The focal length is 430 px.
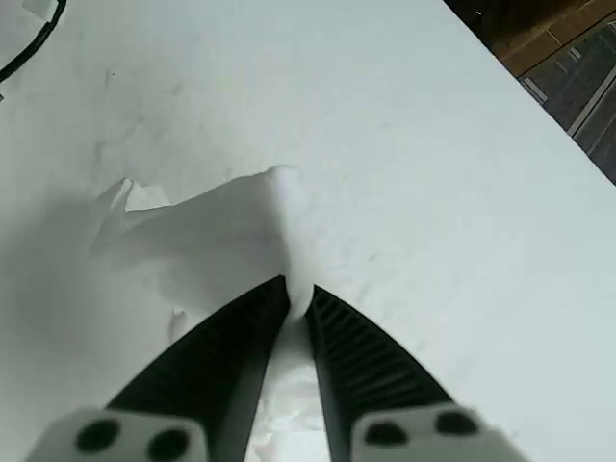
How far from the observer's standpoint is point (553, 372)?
378 mm

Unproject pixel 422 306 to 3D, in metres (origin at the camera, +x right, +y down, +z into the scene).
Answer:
(0.086, 0.062, 0.358)

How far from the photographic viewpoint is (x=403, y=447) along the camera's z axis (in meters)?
0.073

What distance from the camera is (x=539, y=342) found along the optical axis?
14.95 inches

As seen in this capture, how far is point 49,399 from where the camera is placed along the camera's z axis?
0.280 meters

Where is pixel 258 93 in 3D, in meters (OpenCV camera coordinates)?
(-0.048, -0.112, 0.353)

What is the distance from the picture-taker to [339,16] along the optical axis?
0.387 meters

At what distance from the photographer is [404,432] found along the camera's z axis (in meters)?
0.076

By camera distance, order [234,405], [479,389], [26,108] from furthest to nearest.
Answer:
[479,389] → [26,108] → [234,405]

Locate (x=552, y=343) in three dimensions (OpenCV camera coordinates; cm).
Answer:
(20.7, 9.8, 38.3)

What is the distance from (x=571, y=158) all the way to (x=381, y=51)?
21.4 centimetres

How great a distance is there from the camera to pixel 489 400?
14.10 inches

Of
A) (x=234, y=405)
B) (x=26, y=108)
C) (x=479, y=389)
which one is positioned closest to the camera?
(x=234, y=405)

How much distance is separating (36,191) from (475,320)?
1.147 ft

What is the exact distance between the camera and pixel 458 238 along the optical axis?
0.378 m

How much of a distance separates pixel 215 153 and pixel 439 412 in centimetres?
29.0

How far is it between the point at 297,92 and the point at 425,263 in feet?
0.587

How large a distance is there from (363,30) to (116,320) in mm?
314

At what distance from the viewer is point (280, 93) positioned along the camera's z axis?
35.8cm

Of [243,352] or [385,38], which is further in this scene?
[385,38]

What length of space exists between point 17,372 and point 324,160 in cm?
26.1

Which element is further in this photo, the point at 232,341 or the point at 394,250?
the point at 394,250

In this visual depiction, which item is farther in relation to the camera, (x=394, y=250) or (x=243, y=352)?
(x=394, y=250)
